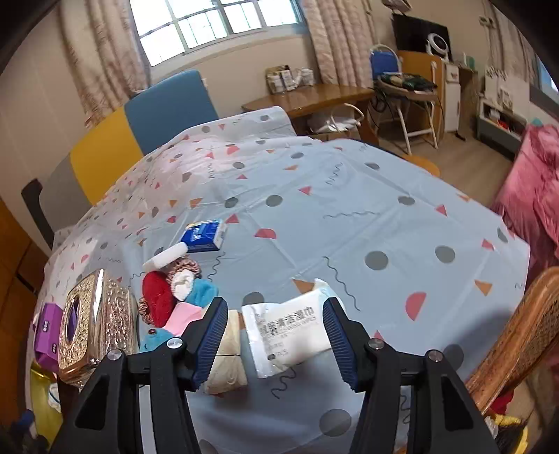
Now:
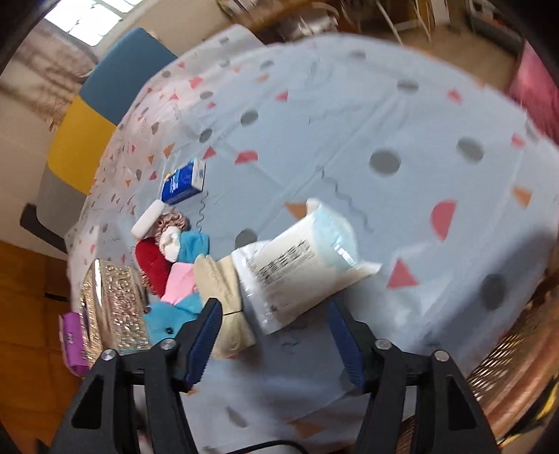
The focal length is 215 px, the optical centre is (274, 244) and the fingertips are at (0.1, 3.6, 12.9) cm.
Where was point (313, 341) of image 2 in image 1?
[299, 389]
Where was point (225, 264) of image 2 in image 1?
[232, 315]
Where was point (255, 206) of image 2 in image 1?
[267, 275]
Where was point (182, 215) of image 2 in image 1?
[197, 264]
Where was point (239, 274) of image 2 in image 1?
[246, 324]
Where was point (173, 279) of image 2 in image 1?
[179, 315]
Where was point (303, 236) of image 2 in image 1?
[309, 304]
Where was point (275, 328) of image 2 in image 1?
[268, 374]
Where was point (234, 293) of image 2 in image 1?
[236, 340]
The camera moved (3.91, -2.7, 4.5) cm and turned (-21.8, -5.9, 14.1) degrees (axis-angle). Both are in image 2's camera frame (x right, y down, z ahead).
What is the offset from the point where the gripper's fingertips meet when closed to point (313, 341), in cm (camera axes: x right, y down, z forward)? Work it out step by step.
In image 1: (299, 389)
Lens distortion: too large to triangulate
Depth ≈ 17.4 cm
Right of the camera ≈ 3.4 cm
Down from the camera ≈ 8.6 cm
From the fingertips = (right, down, depth) − fingertips = (3.4, 8.6, 17.4) − (0.1, 3.6, 12.9) = (3.3, 5.0, 4.5) cm
If I closed now, would that point be between the fingertips? no
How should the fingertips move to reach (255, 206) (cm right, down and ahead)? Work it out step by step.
In image 1: (267, 275)
Lens distortion: small
Without the rotation = (267, 275) rotated by (21.8, 5.9, -14.1) degrees = (287, 191)
Disparity in x = 287 − 255 = 32 px
Pixels from centre = 287 − 274 = 13 px
Depth = (focal length × move right − pixels from centre × move ahead) ÷ disparity = (215 × 3.91 − 13 × 4.5) ÷ 32 = (840.65 − 58.5) ÷ 32 = 782.15 ÷ 32 = 24.4 cm
Right of the camera = (x − centre x) × depth ÷ focal length = (255 − 274) × 24.4 ÷ 215 = -2.2 cm
Down from the camera = (y − centre y) × depth ÷ focal length = (206 − 244) × 24.4 ÷ 215 = -4.3 cm
From the fingertips = (right, down, depth) − fingertips = (-2.2, -4.3, 24.4) − (0.1, 3.6, 12.9) = (-2.3, -7.9, 11.5) cm
If I closed now, would that point be between the fingertips? no
